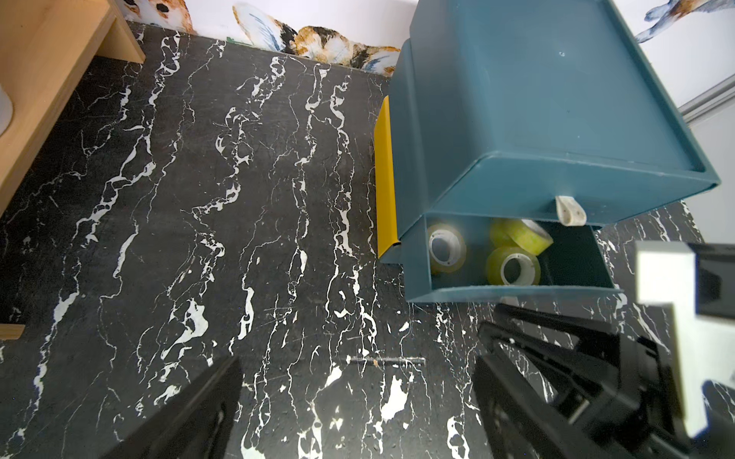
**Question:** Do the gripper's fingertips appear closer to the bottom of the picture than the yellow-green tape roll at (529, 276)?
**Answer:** yes

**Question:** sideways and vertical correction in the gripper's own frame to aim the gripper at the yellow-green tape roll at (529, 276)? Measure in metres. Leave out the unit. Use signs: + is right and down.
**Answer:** 0.190, 0.090

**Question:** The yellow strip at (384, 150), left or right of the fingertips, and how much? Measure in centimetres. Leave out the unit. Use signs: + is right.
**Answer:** 3.2

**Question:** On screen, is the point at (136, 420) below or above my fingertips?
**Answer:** below

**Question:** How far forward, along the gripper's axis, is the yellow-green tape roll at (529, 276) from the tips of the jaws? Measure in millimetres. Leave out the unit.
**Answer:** 169

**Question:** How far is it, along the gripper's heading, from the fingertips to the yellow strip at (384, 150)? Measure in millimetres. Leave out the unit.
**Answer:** 279

